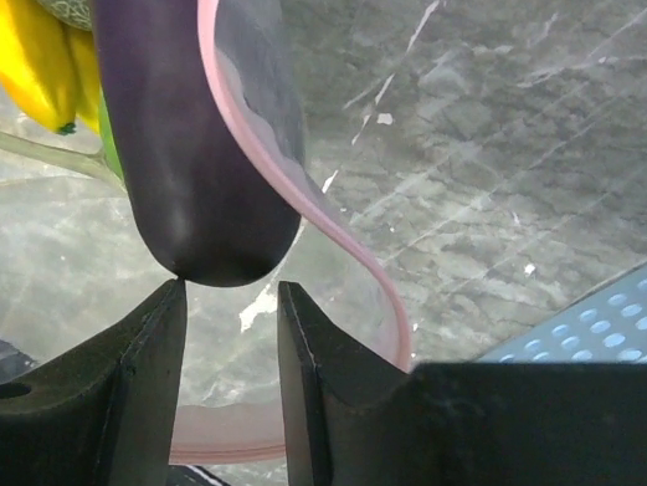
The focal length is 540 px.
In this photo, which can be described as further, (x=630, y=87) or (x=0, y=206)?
(x=0, y=206)

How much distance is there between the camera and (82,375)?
7.8 centimetres

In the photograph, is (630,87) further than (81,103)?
Yes

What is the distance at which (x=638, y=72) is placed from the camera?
0.277m

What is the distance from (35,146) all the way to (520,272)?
295mm

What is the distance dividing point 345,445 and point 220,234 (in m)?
0.088

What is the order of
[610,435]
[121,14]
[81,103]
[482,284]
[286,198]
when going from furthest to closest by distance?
1. [482,284]
2. [81,103]
3. [286,198]
4. [121,14]
5. [610,435]

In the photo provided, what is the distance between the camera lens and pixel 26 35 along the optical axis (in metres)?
0.211

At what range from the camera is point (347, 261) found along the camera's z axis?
31.4 centimetres

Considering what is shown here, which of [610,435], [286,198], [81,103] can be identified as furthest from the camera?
[81,103]

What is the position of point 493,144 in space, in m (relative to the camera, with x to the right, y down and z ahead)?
(0.087, -0.051, 0.292)

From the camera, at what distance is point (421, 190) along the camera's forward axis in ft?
0.986

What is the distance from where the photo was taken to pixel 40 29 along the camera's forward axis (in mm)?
216

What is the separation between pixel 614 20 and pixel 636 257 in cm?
11.9

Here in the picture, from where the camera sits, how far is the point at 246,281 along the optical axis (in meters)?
0.141

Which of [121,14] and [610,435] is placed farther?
[121,14]

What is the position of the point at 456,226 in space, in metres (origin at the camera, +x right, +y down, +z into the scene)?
(0.071, -0.009, 0.304)

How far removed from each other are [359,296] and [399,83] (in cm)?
12.0

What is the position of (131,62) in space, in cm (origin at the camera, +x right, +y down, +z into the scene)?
(-4.4, -4.1, 11.8)

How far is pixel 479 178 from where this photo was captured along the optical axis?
11.67 inches

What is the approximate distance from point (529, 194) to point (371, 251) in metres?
0.087

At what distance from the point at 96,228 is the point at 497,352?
0.248 m

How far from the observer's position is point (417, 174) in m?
0.298
